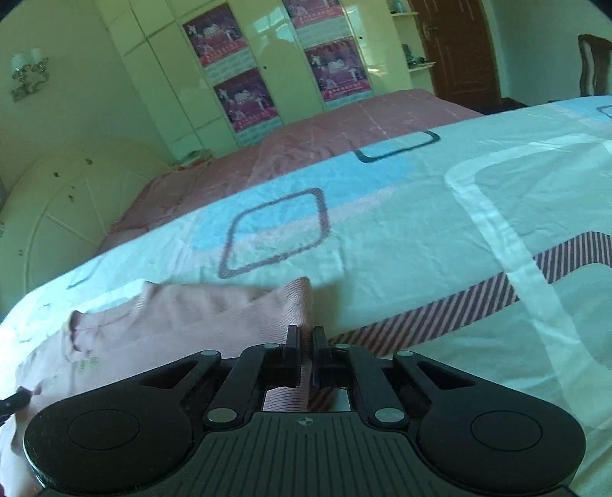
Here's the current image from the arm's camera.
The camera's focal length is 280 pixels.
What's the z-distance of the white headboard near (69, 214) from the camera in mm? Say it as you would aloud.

One thousand seventy-eight millimetres.

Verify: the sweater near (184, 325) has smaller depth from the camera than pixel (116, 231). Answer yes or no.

Yes.

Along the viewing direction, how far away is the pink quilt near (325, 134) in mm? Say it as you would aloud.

One thousand one hundred seventy-nine millimetres.

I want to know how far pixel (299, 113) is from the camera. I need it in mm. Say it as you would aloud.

Two thousand thirteen millimetres.

